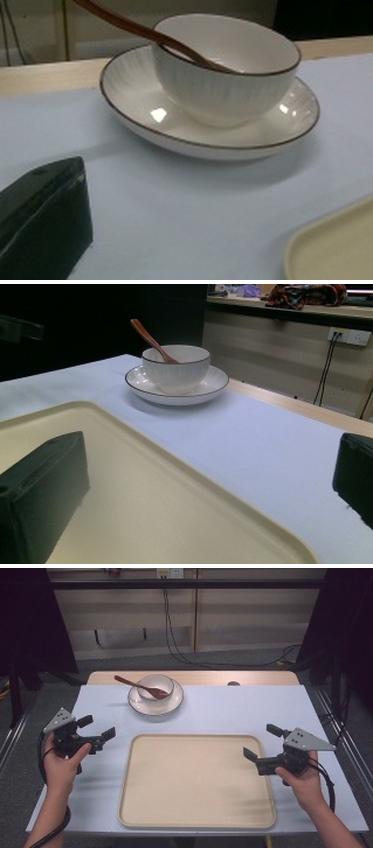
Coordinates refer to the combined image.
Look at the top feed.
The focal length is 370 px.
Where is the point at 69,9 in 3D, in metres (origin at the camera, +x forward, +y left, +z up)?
(1.402, 0.414, 0.469)

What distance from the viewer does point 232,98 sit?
25.3 cm

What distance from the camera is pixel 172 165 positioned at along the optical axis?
27.3cm

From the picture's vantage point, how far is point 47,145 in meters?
0.276

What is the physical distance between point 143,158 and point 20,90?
16.9cm

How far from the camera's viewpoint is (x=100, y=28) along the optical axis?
4.955 ft

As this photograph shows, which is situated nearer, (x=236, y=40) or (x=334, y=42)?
(x=236, y=40)

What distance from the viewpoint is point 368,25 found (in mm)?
1437

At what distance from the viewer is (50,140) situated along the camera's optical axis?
281mm

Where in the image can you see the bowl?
(227, 64)

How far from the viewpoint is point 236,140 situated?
296mm

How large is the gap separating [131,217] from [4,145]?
109mm

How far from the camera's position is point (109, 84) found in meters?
0.305

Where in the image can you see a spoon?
[115,17]

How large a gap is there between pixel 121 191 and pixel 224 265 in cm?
8.3

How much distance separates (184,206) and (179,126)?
0.083 meters

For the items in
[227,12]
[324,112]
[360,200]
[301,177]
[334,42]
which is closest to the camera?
[360,200]

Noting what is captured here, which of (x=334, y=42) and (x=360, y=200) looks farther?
(x=334, y=42)

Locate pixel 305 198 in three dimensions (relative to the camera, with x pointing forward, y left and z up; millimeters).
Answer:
(259, -85, -42)
